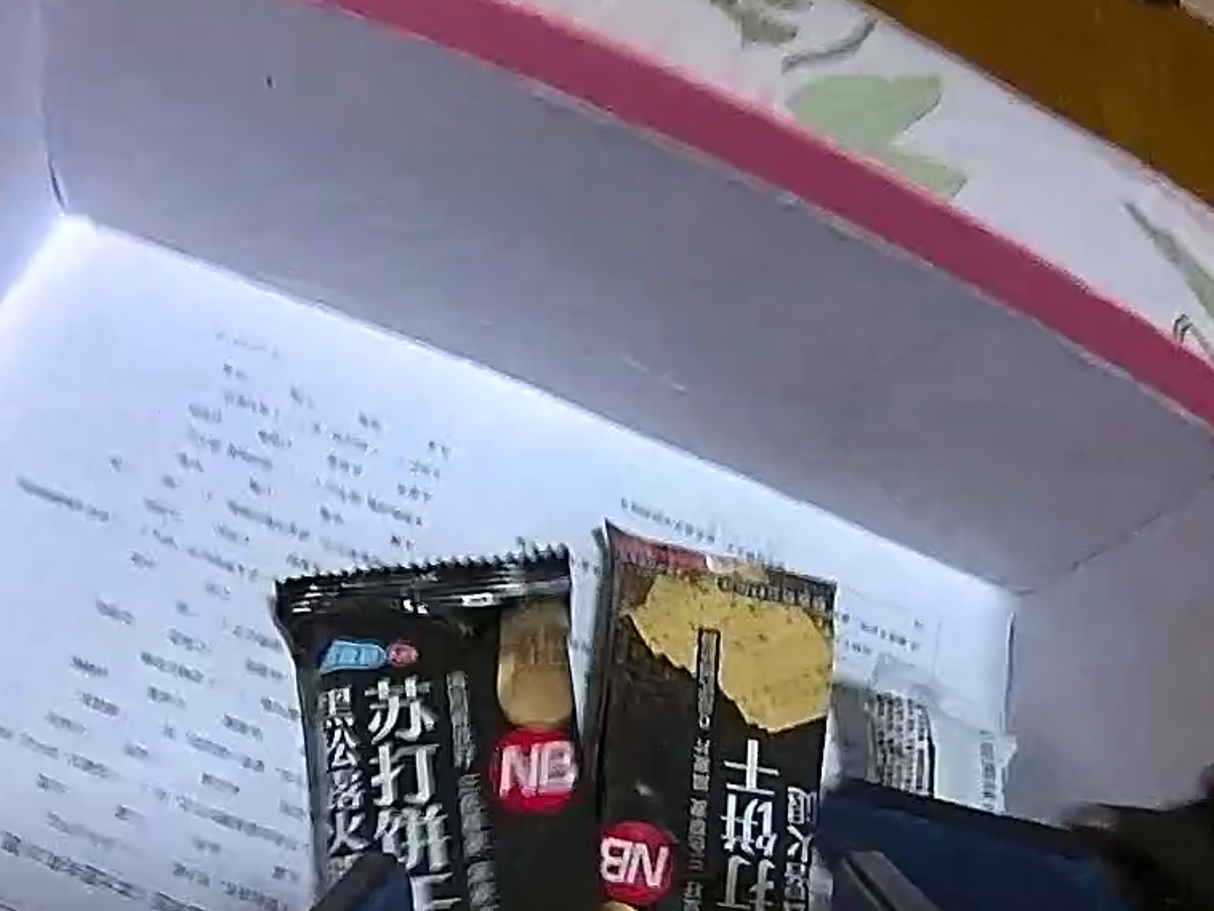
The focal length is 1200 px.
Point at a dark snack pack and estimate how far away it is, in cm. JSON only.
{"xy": [439, 708], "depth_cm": 24.1}
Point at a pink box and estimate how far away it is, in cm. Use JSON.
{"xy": [191, 245], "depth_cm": 26.3}
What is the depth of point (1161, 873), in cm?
16.6
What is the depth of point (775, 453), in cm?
28.5
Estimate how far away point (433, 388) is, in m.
0.278
